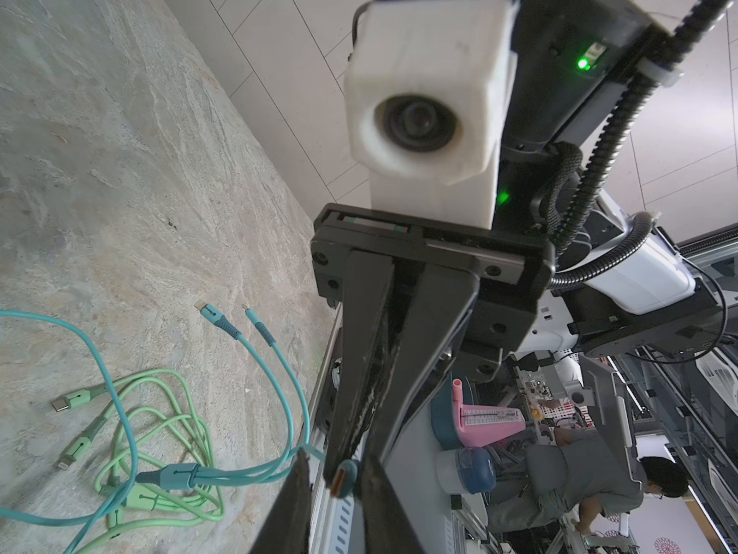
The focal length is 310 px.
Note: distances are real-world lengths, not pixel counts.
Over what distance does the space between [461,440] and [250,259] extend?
0.626 meters

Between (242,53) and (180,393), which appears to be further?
(242,53)

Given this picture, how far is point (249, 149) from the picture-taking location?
53.8 centimetres

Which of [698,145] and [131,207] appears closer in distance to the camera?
[131,207]

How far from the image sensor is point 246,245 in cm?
43.9

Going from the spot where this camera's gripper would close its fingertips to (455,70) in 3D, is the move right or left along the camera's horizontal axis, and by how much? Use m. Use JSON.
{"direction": "right", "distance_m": 0.027}

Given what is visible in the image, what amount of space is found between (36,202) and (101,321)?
10.6cm

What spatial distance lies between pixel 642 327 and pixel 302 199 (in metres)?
0.585

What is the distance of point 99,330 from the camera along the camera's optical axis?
0.238m

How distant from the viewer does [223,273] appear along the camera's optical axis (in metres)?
0.380

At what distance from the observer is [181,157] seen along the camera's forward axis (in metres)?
0.390

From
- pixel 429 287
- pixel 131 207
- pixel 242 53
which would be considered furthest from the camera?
pixel 242 53

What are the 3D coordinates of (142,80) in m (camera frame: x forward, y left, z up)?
(0.382, 0.294, 0.239)

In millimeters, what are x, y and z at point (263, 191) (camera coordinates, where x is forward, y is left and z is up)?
(526, 187, 138)

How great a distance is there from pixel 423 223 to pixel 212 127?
47.4cm

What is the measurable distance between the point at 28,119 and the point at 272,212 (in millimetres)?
309

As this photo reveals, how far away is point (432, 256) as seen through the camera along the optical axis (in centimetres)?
12.7

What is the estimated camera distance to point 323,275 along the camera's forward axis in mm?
151

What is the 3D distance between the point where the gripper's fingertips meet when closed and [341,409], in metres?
0.019

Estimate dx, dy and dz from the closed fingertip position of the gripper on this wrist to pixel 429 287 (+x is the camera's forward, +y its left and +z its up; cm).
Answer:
(3.0, -3.3, 5.0)

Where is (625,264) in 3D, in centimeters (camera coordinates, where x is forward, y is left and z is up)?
(28.4, -21.3, 0.9)

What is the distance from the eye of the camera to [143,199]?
0.320m

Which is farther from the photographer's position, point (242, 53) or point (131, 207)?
point (242, 53)

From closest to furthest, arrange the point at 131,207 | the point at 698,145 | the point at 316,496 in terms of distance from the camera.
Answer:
1. the point at 131,207
2. the point at 316,496
3. the point at 698,145

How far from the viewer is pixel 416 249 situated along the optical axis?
5.09 inches

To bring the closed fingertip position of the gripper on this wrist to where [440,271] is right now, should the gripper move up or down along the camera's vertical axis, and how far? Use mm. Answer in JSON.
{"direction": "up", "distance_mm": 56}
